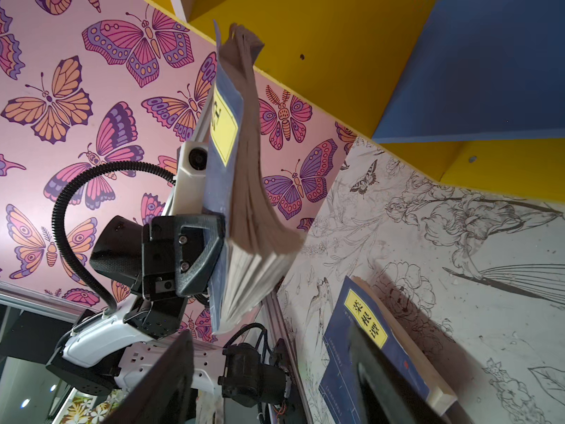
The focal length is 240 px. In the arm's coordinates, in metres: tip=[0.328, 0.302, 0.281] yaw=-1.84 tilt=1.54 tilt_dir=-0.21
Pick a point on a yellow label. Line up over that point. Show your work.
Yellow label: pixel (357, 306)
Spot straight below the gripper: right of the image
Gap right in the image: about -0.125 m
Gap up in the image: about 0.187 m
Image right, in the arm's axes = (cos(yaw), sin(yaw)) = (cos(-1.84), sin(-1.84)) = (-0.266, -0.964)
Image up, in the arm's axes = (-sin(yaw), cos(yaw)) = (0.964, -0.266)
Move = gap right * image right + gap up * image up = -0.125 * (-0.266, -0.964) + 0.187 * (0.964, -0.266) = (0.214, 0.071) m
Target = tip + move = (0.328, 0.302) + (0.214, 0.071) = (0.542, 0.373) m
Length of the move = sqrt(0.214^2 + 0.071^2) = 0.225 m
Lined up to begin with (within 0.02 m)? 0.225 >= 0.02, so no
